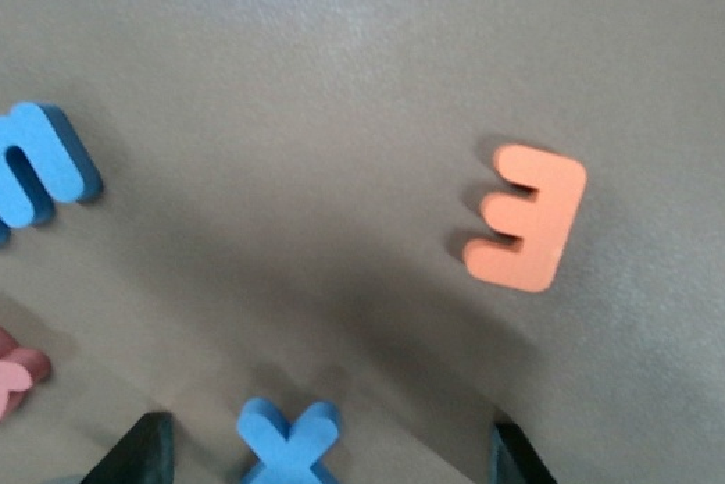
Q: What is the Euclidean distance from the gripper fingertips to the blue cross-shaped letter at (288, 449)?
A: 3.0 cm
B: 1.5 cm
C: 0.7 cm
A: A
